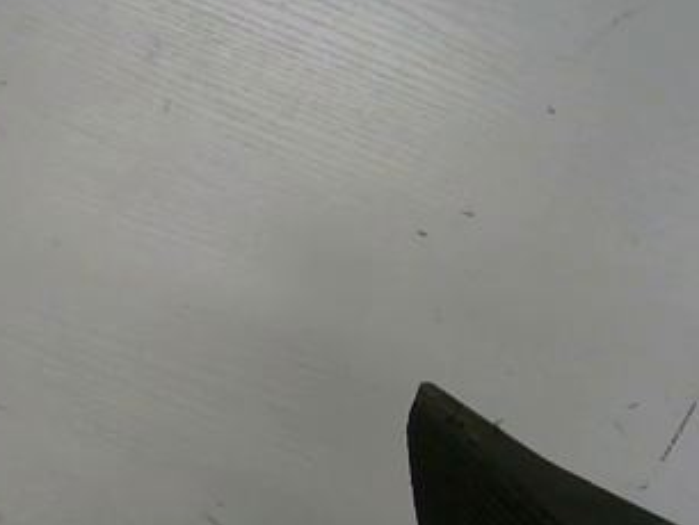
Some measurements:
Input: What's the distance to pixel (23, 115) from the camera position, in m?
Output: 0.396 m
Input: distance from pixel (108, 199) to pixel (103, 389), in m?
Output: 0.087 m
Input: Estimate how far from the lens pixel (348, 26) is. I need it in m.
Output: 0.404 m
Input: Is the camera more than 0.2 m away from pixel (195, 81)? Return a boolean.
Output: true
Input: What's the range from the camera to pixel (389, 144), in m?
Output: 0.406 m
